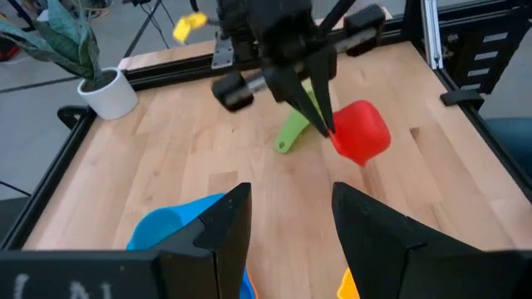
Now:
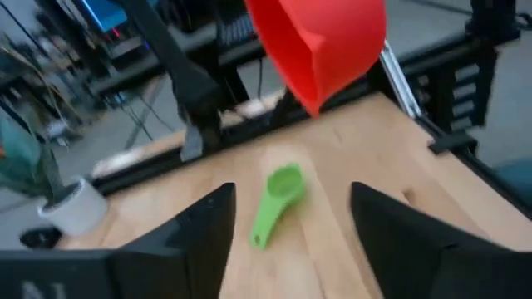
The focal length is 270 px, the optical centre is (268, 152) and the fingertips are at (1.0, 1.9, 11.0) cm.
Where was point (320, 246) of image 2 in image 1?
[333, 158]
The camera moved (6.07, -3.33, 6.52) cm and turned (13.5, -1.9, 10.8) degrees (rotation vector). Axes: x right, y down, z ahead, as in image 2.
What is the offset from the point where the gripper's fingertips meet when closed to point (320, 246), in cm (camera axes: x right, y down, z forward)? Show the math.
In image 1: (333, 158)
Lens distortion: small
With the camera's turn undone = (333, 158) rotated by (-13.5, 1.9, -10.8) degrees = (351, 209)
Disparity in y = 209 - 246 = -37 px
Pixels from centre = 209 - 152 = 57 px
Depth = (focal length × move down - pixels from centre × move ahead) / disparity = (270 × (-3.33) - 57 × 6.52) / (-37) = (-899.1 - 371.64) / (-37) = -1270.74 / (-37) = 34.3 cm
Right of the camera = (x - centre x) × depth / focal length = (320 - 268) × 34.3 / 270 = 6.6 cm
Down from the camera = (y - centre y) × depth / focal length = (246 - 152) × 34.3 / 270 = 11.9 cm
From the fingertips = (right, down, depth) - fingertips = (6.6, 11.9, 34.3) - (1.0, 1.9, 11.0) = (5.6, 10.0, 23.3) cm
Would closing now pinch that exact spot? no
